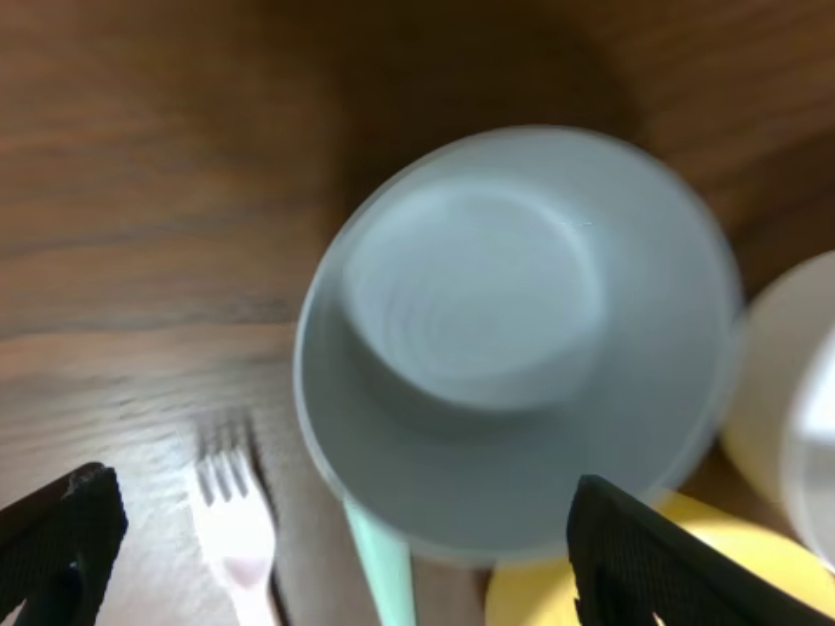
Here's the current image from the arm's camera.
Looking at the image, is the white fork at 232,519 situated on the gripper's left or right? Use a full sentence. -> To bring the tool in line with the white fork at 232,519, nudge it left.
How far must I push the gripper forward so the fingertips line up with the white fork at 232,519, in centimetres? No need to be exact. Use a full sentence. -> Ignoring sideways offset, the white fork at 232,519 is ahead of the fingertips along the tool axis by 8 centimetres.
